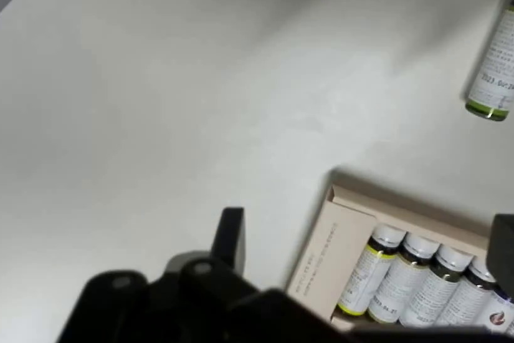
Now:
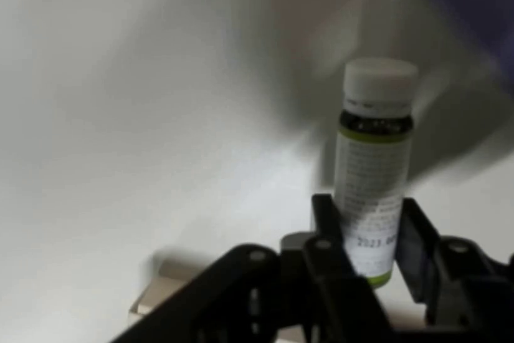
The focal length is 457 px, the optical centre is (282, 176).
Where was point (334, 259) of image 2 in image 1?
on the gripper
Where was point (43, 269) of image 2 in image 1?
[247, 171]
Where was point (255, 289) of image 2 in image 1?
on the gripper
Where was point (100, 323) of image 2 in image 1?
[275, 218]
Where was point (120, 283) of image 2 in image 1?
[301, 187]
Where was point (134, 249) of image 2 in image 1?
[320, 161]
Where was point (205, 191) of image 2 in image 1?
[383, 121]
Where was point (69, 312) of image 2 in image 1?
[254, 207]
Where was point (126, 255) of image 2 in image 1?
[312, 165]
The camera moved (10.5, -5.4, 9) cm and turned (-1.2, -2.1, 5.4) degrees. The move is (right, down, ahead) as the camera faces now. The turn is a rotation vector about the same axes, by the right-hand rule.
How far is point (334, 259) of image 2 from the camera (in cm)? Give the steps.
Match in image 1: it moves with the camera, so can't triangulate
Depth ~ 12.0 cm
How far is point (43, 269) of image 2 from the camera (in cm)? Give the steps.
Match in image 1: (247, 171)
Lens distortion: small
Without the rotation = (247, 171) rotated by (1.2, 2.1, -5.4) degrees = (263, 164)
Parallax in x = 263 - 43 = 220 px
Pixels from centre = 263 - 282 = -19 px
Depth = (focal length * move right - pixels from centre * move ahead) / parallax = (457 * 10.5 - (-19) * 9) / 220 = (4798.5 - (-171)) / 220 = 4969.5 / 220 = 22.6 cm
